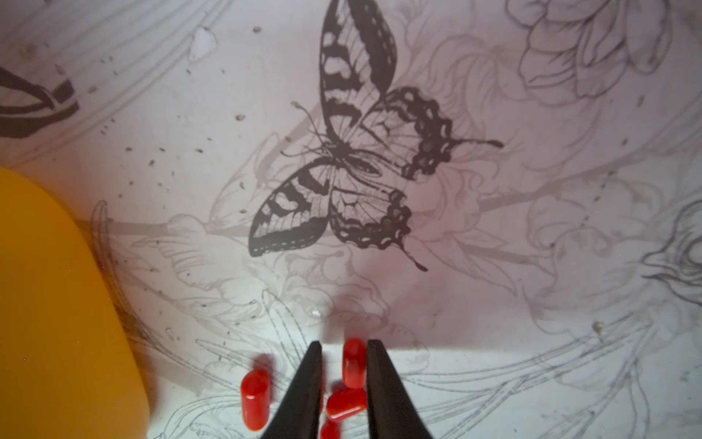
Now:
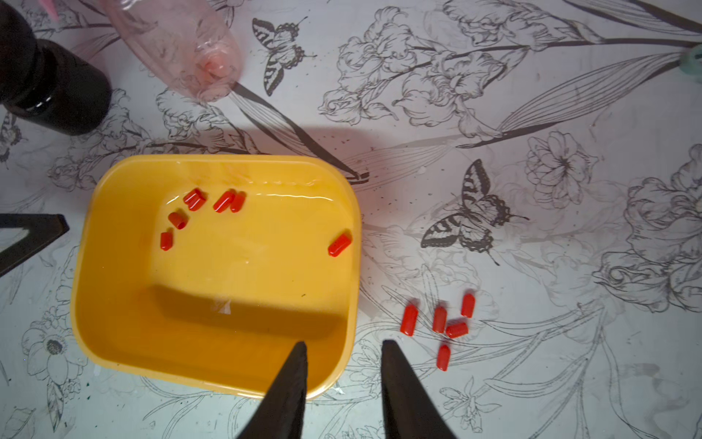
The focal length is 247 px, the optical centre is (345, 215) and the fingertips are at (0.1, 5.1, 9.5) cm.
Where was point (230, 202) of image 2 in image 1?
out of view
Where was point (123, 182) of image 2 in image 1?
out of view
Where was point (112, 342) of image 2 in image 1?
out of view
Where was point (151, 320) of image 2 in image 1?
out of view
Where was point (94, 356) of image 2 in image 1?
out of view
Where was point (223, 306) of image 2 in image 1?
out of view
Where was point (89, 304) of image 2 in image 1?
out of view
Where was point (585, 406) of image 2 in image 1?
out of view
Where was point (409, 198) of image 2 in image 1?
[192, 139]
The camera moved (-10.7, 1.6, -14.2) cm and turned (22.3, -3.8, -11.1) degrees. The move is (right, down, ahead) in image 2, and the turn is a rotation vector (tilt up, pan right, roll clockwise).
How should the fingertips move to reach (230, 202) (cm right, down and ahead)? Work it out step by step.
Same point in image 1: out of view, so can't triangulate
Depth ≈ 25.9 cm
Right of the camera = (x − centre x) × depth / focal length = (230 − 345) × 25.9 / 247 = -12.1 cm
Down from the camera = (y − centre y) × depth / focal length = (202 − 215) × 25.9 / 247 = -1.4 cm
Offset = (right, down, depth) − fingertips = (-12.1, -1.4, 25.9) − (0.1, 5.1, 9.5) = (-12.2, -6.5, 16.4) cm
Is that point where the fingertips would close? no
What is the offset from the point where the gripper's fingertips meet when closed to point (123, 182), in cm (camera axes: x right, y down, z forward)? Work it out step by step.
Same point in image 1: out of view, so can't triangulate
Depth ≈ 22.9 cm
Right of the camera ≈ -20.6 cm
Down from the camera ≈ -2.9 cm
Offset = (right, down, depth) − fingertips = (-20.6, -2.9, 22.9) − (0.1, 5.1, 9.5) = (-20.7, -8.0, 13.4) cm
Is that point where the fingertips would close? no
